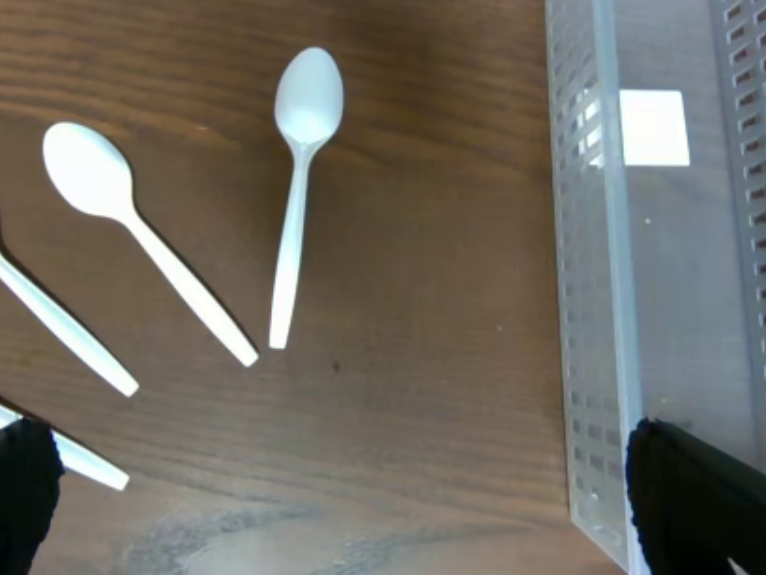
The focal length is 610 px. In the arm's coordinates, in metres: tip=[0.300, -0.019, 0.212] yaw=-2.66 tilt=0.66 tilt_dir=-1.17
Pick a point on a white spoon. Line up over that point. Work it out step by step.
White spoon: pixel (83, 160)
Spot straight below the gripper: (305, 391)
Offset right in the picture ≈ -0.121 m
Offset up in the picture ≈ 0.120 m
Picture right, in the arm's axes = (cos(yaw), sin(yaw)) = (cos(-2.66), sin(-2.66)) = (-0.886, -0.463)
Picture up, in the arm's axes = (-sin(yaw), cos(yaw)) = (0.463, -0.886)
Move = offset right · picture right + offset up · picture up = -0.121 · (-0.886, -0.463) + 0.120 · (0.463, -0.886) = (0.163, -0.050) m
Target = tip + move = (0.300, -0.019) + (0.163, -0.050) = (0.463, -0.069) m
Distance to move = √(0.163² + (-0.050)²) = 0.170 m
Lined up before moving (within 0.02 m)? 0.170 ≥ 0.02, so no
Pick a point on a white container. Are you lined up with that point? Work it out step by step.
White container: pixel (740, 255)
Spot straight below the gripper: (305, 391)
Offset right in the picture ≈ 0.239 m
Offset up in the picture ≈ 0.075 m
Picture right, in the arm's axes = (cos(yaw), sin(yaw)) = (cos(-2.66), sin(-2.66)) = (-0.886, -0.463)
Picture up, in the arm's axes = (-sin(yaw), cos(yaw)) = (0.463, -0.886)
Move = offset right · picture right + offset up · picture up = 0.239 · (-0.886, -0.463) + 0.075 · (0.463, -0.886) = (-0.177, -0.177) m
Target = tip + move = (0.300, -0.019) + (-0.177, -0.177) = (0.123, -0.196) m
Distance to move = √((-0.177)² + (-0.177)²) = 0.250 m
Lined up (within 0.02 m)? 0.250 ≥ 0.02, so no
